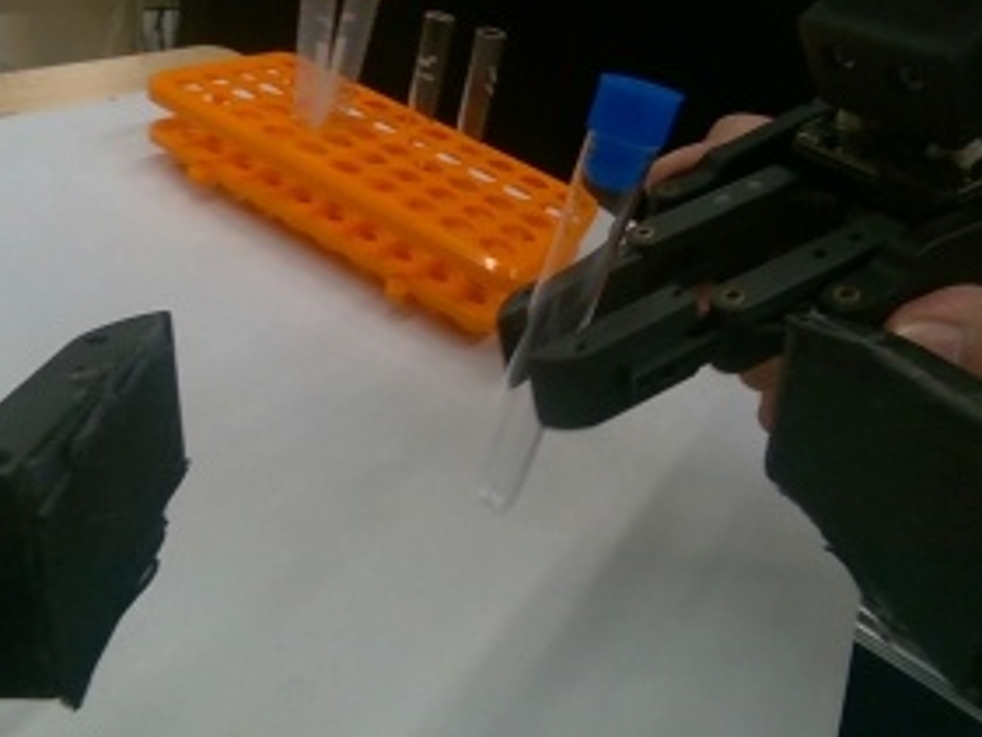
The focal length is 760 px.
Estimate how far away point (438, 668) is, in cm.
23.1
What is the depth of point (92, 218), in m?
0.38
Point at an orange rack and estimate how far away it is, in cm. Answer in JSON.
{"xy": [400, 193], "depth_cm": 37.1}
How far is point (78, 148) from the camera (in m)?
0.43
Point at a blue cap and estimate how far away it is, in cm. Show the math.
Location: (630, 113)
Edge pixels: (610, 191), (643, 81)
Size in pixels = √((643 − 610)² + (191 − 81)²) = 115 px
True size ≈ 2.2 cm
Distance = focal length × true size / size in pixels = 760 × 2.2 / 115 = 14.5 cm
